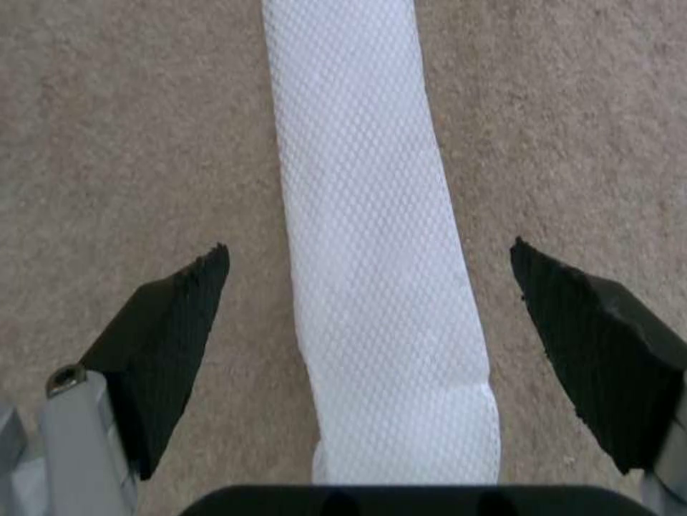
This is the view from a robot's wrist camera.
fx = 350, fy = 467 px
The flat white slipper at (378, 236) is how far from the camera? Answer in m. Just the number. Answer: 0.200
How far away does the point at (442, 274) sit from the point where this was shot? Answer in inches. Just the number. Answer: 8.0
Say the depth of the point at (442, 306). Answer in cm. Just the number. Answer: 20.0
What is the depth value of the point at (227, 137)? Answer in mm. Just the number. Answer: 206
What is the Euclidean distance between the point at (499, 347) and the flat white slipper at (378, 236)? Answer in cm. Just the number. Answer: 9.4
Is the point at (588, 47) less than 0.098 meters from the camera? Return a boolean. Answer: false
